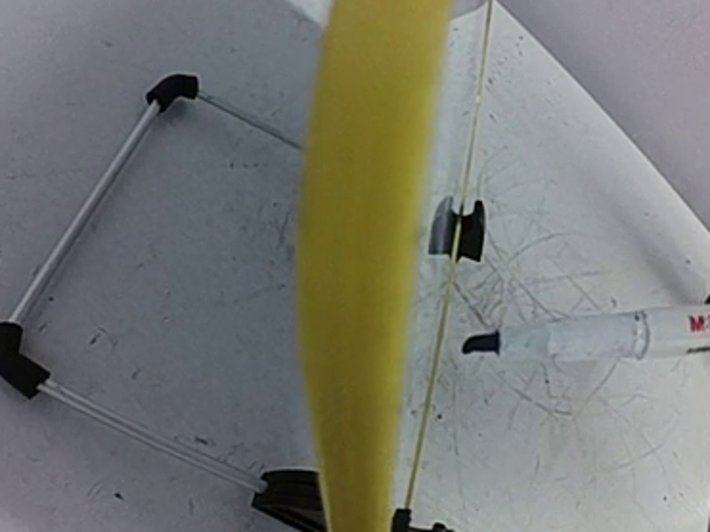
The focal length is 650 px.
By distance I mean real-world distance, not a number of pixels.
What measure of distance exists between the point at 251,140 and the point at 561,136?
27.9 centimetres

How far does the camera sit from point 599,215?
451mm

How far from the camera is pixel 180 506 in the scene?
0.654ft

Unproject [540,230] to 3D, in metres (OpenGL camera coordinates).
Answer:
(0.115, 0.021, -0.394)

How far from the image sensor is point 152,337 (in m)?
0.224

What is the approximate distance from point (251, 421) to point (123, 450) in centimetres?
4.9

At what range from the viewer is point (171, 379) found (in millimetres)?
220

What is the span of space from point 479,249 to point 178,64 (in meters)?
0.183

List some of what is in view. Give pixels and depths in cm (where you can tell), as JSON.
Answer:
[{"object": "marker", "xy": [636, 333], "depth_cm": 11.8}, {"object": "wire stand", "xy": [66, 240]}]

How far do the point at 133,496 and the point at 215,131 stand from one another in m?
0.165

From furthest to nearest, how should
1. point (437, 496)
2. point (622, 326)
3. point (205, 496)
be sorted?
point (437, 496) → point (205, 496) → point (622, 326)

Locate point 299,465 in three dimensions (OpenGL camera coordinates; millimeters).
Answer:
(-20, -73, -231)

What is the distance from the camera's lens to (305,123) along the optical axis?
0.324 metres

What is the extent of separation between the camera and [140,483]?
0.196 metres

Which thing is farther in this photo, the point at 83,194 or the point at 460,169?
the point at 460,169

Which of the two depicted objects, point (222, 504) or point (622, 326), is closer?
point (622, 326)

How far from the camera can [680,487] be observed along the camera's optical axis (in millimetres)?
349

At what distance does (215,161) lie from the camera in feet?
0.913
